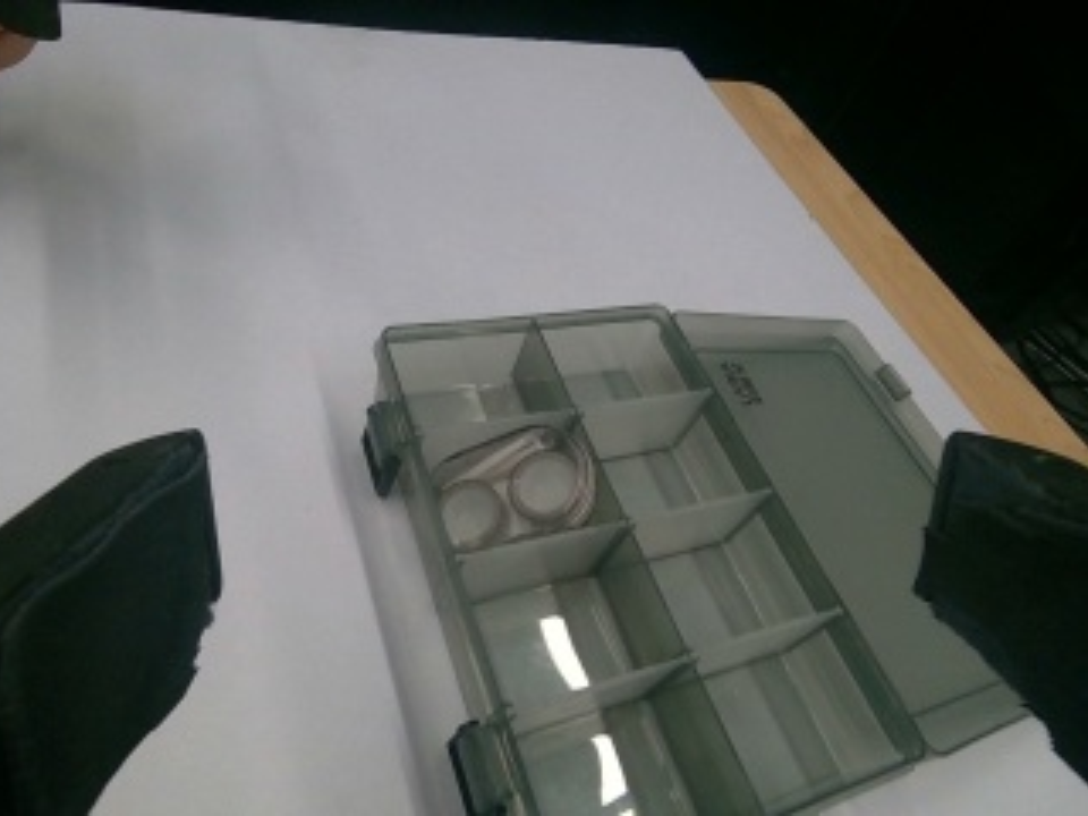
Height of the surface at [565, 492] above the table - 4.1 cm.
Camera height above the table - 25.0 cm.
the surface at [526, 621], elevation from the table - 0.0 cm.
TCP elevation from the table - 16.2 cm.
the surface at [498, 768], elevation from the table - 4.0 cm.
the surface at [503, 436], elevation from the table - 3.6 cm.
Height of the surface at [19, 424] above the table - 0.0 cm.
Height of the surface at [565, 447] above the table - 3.8 cm.
